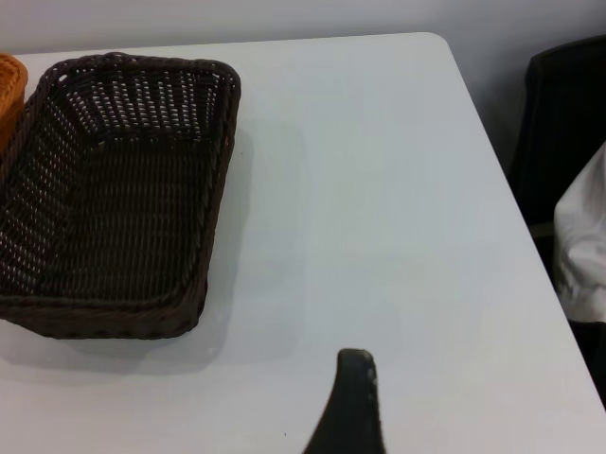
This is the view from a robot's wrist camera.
Judging by depth only, is the spot at pixel 105,168 nearer to the viewer than the dark chair at 569,123? Return a boolean.
Answer: true
The black basket at 114,199 is how far from the camera in millimetres? Roughly is fine. Reply in plain English.
Answer: The distance from the camera to the black basket at 114,199 comes out to 600 millimetres.
checking depth order, the spot at pixel 52,367 or the spot at pixel 379,59 nearer the camera? Reply in plain English.
Answer: Depth-wise, of the spot at pixel 52,367 and the spot at pixel 379,59, the nearer is the spot at pixel 52,367.
the depth at the spot at pixel 599,60 in millimetres? Roughly is fine. Reply in plain English.
Answer: The distance from the camera to the spot at pixel 599,60 is 818 millimetres.
From where the camera stands, is the spot at pixel 477,83 or the spot at pixel 20,169 closer? Reply in plain English.
Answer: Of the spot at pixel 477,83 and the spot at pixel 20,169, the lower depth value goes to the spot at pixel 20,169.
